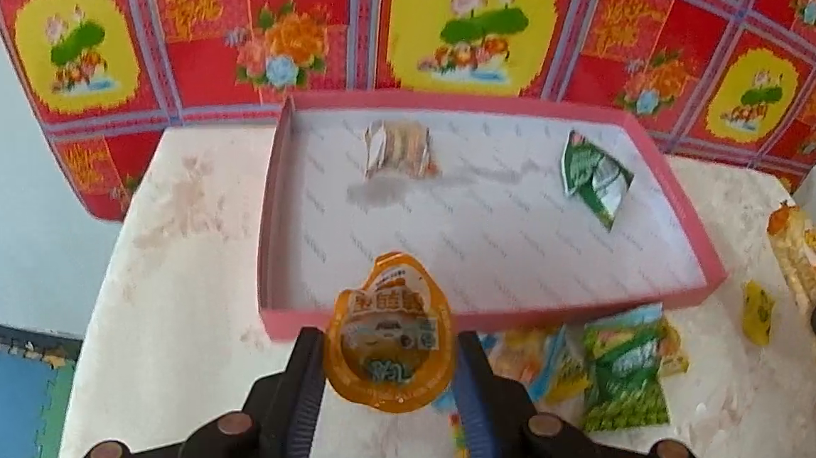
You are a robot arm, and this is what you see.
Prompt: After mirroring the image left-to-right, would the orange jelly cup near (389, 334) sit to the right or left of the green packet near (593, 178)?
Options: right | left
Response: right

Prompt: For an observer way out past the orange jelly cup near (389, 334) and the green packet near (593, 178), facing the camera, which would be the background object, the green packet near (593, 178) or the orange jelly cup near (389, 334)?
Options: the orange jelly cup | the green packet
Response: the orange jelly cup

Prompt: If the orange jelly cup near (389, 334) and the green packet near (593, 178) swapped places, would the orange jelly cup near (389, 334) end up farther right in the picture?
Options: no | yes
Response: yes

